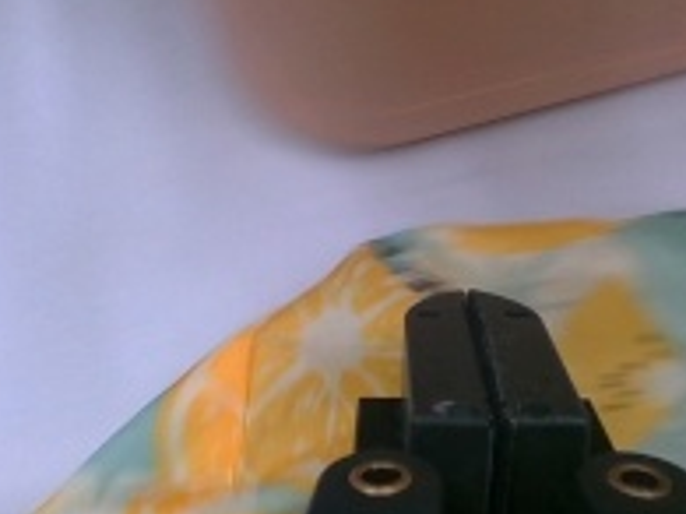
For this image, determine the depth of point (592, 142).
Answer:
15.7 centimetres.
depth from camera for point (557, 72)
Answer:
14.6 centimetres.
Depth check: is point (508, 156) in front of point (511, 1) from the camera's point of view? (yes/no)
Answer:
No.
